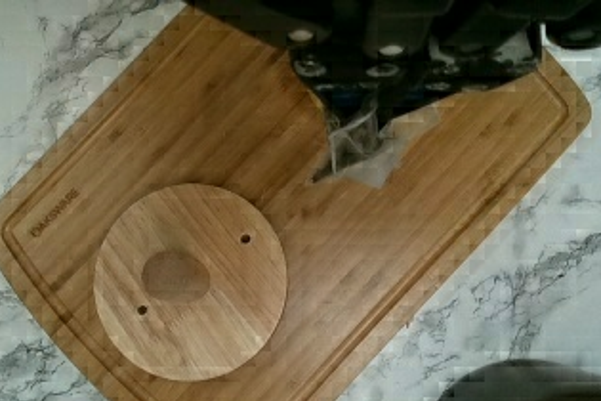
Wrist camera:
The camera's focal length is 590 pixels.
teleop here, will the round wooden knobbed lid at column 189, row 281 fit between the pads at 20 cm open?
A) No B) Yes
Answer: B
The round wooden knobbed lid at column 189, row 281 and the wooden board at column 245, row 115: which is further from the camera?
A) the wooden board B) the round wooden knobbed lid
Answer: A
